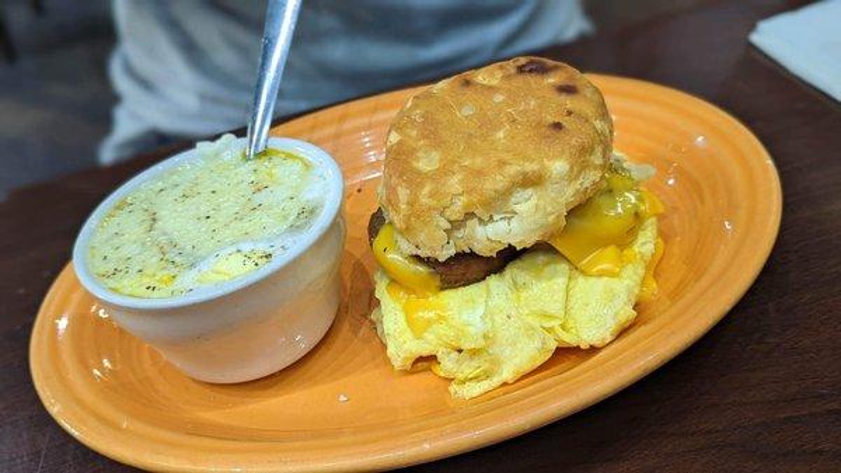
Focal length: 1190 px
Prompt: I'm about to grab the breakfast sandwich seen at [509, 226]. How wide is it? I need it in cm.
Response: 9.5 centimeters

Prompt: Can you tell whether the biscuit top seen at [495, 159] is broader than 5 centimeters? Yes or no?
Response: yes

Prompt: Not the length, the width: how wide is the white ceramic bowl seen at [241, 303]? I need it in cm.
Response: 7.8 centimeters

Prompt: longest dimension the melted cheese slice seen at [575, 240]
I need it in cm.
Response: 9.7 centimeters

